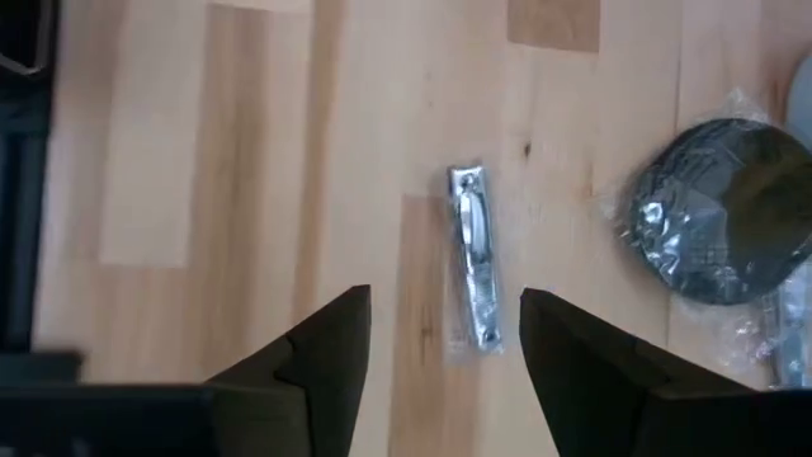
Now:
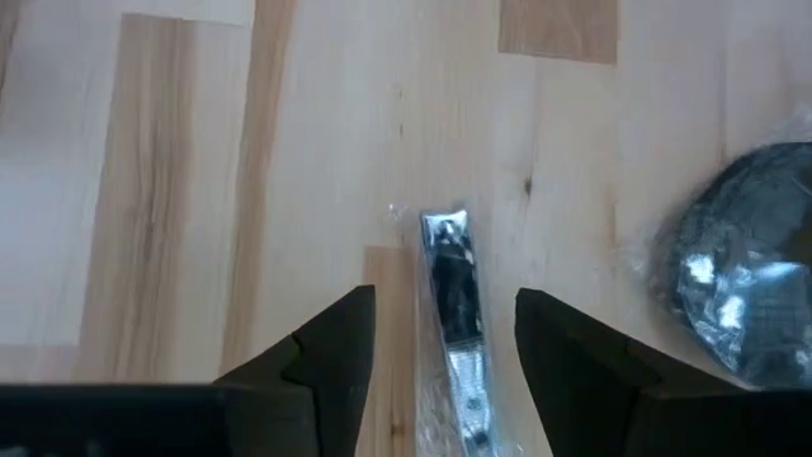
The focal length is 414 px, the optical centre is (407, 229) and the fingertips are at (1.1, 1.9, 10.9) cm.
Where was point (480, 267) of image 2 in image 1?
[491, 209]
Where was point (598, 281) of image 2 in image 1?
[578, 221]
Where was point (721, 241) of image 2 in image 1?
[669, 193]
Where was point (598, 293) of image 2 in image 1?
[578, 231]
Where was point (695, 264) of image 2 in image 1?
[649, 210]
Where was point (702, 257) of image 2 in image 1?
[654, 204]
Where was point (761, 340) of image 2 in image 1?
[692, 264]
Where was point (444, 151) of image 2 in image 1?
[465, 120]
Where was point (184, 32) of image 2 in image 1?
[256, 19]
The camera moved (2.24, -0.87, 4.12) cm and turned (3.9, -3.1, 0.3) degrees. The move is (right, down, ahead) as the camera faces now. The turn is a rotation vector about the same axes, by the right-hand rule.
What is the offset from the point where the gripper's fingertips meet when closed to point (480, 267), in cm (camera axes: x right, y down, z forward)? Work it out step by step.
Same point in image 1: (491, 209)
Lens distortion: small
With the camera's turn undone = (491, 209) rotated by (-3.9, 3.1, -0.3) degrees = (514, 237)
Disparity in x = 514 - 480 = 34 px
Pixels from centre = 514 - 407 = 107 px
Depth = (focal length * move right - pixels from centre * move ahead) / disparity = (414 * 2.24 - 107 * 4.12) / 34 = (927.36 - 440.84) / 34 = 486.52 / 34 = 14.3 cm
Right of the camera = (x - centre x) * depth / focal length = (480 - 407) * 14.3 / 414 = 2.5 cm
Down from the camera = (y - centre y) * depth / focal length = (267 - 229) * 14.3 / 414 = 1.3 cm
Offset = (right, down, depth) - fingertips = (2.5, 1.3, 14.3) - (1.1, 1.9, 10.9) = (1.4, -0.6, 3.4) cm
Would closing now pinch that exact spot? no
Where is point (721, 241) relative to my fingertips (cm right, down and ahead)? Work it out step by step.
Same point in image 1: (669, 193)
Lens distortion: small
With the camera's turn undone = (669, 193) rotated by (-3.9, 3.1, -0.3) degrees = (700, 219)
Disparity in y = 219 - 241 = -22 px
Pixels from centre = 219 - 229 = -10 px
Depth = (focal length * move down - pixels from centre * move ahead) / disparity = (414 * (-0.87) - (-10) * 4.12) / (-22) = (-360.18 - (-41.2)) / (-22) = -318.98 / (-22) = 14.5 cm
Right of the camera = (x - centre x) * depth / focal length = (721 - 407) * 14.5 / 414 = 11.0 cm
Down from the camera = (y - centre y) * depth / focal length = (241 - 229) * 14.5 / 414 = 0.4 cm
Offset = (right, down, depth) - fingertips = (11.0, 0.4, 14.5) - (1.1, 1.9, 10.9) = (9.9, -1.5, 3.6) cm
Would closing now pinch that exact spot? no
